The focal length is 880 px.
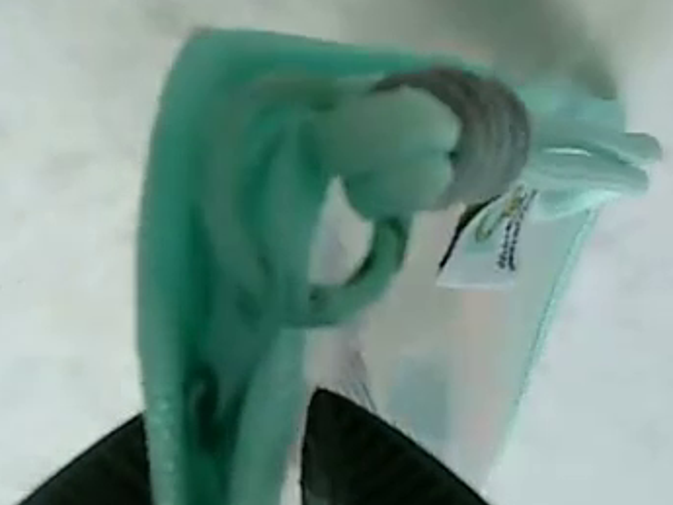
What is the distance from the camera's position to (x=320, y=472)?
12.4 centimetres

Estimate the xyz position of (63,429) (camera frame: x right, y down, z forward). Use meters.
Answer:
(-0.079, 0.052, 0.251)

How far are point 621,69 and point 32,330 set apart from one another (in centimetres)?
17.6

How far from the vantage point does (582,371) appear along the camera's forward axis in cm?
30.8

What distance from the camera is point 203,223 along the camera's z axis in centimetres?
12.1

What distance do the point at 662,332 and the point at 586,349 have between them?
0.096 ft

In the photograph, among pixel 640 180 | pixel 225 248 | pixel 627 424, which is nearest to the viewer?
pixel 225 248

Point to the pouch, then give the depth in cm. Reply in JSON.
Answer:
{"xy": [231, 289], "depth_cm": 12.2}

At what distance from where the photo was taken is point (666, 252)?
292mm

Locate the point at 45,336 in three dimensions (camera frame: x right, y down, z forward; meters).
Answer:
(-0.079, 0.023, 0.235)

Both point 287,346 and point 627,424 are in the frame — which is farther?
point 627,424

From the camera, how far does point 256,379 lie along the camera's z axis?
12.4 cm

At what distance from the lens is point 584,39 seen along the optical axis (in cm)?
24.2

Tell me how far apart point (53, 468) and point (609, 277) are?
0.184m

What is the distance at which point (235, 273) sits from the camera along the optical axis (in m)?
0.122

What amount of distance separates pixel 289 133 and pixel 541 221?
15.7 cm

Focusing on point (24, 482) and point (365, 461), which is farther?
point (24, 482)

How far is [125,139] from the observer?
21.3 cm
